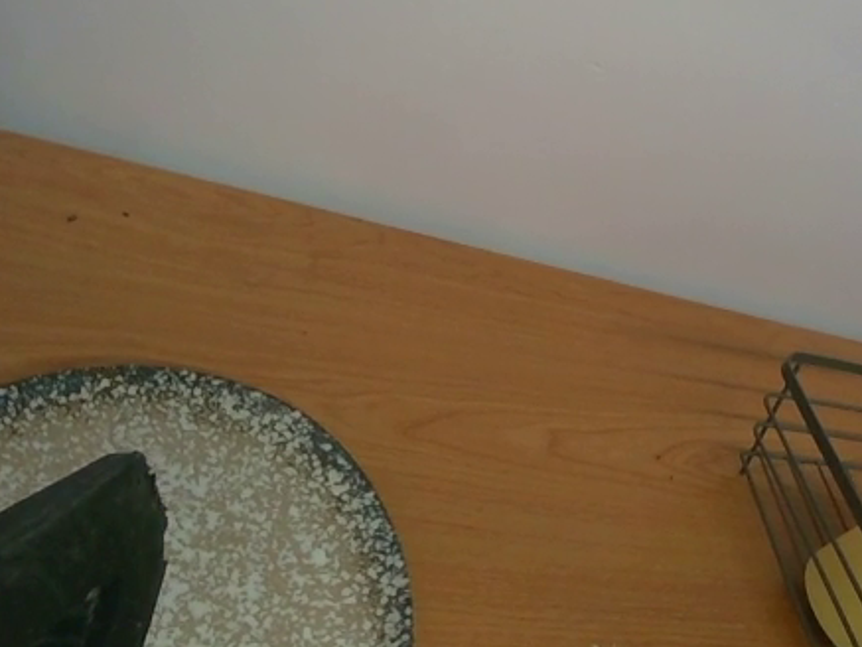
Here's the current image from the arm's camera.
<question>Determine the axial distance between the fingertips and the speckled plate at [239, 533]. I need it in centimetres.</question>
<answer>Approx. 22.1 cm.</answer>
<question>Given the wrist camera frame, should the end effector be moved up or down to point directly at the speckled plate at [239, 533]?</question>
<answer>Down.</answer>
<question>For the next grasp on the speckled plate at [239, 533], shift left or shift right?</question>
<answer>Left.</answer>
